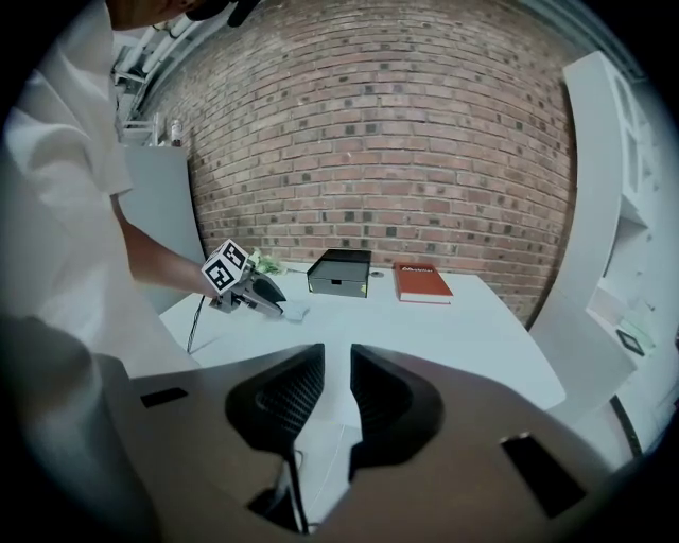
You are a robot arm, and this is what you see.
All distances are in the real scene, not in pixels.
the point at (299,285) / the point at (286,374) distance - 54.7 cm.
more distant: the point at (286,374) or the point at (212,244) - The point at (212,244).
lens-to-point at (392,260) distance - 70.0 cm.
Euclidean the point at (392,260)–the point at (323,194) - 42.0 cm.
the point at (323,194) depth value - 65.2 cm.
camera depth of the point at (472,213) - 53.0 cm.
